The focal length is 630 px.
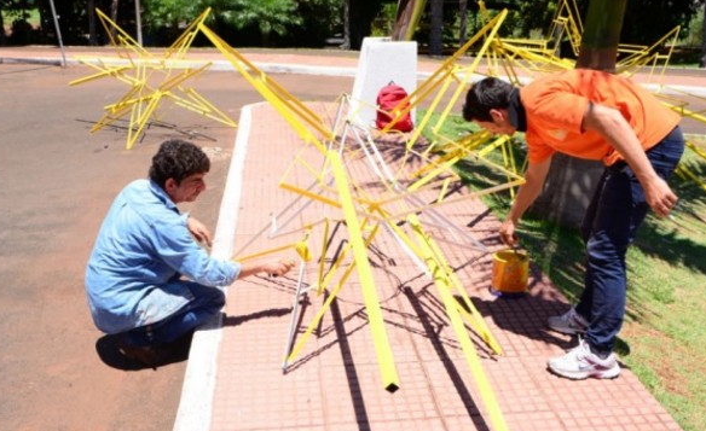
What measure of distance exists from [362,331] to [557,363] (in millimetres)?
1084

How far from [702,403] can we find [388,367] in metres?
2.19

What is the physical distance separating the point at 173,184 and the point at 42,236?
8.39 feet

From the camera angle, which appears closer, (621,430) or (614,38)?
(621,430)

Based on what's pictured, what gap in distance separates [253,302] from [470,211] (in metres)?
2.52

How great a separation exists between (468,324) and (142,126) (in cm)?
583

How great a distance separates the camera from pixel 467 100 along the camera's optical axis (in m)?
3.18

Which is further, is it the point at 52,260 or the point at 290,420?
the point at 52,260

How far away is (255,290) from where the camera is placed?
4.12 m

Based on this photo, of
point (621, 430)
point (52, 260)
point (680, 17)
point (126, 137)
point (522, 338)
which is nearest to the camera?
point (621, 430)

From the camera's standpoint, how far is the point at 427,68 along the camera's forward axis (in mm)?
16922

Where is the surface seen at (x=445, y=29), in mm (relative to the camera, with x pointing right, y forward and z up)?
(4192, 28704, 8439)

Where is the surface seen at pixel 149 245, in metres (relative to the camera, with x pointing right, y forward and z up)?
(-1.04, 3.23, -0.15)

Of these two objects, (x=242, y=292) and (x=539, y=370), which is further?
(x=242, y=292)

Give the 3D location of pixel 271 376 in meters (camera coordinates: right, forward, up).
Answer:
(-0.41, 3.20, -0.82)

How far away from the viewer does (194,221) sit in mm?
3863

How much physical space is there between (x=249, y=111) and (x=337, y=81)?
5.16 metres

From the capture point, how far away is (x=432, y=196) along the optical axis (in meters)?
6.14

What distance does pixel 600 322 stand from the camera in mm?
3119

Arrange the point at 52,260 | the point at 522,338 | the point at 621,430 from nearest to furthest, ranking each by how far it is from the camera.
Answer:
the point at 621,430
the point at 522,338
the point at 52,260

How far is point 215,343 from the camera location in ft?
11.4

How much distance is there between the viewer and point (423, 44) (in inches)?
1031

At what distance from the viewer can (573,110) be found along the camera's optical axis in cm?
277
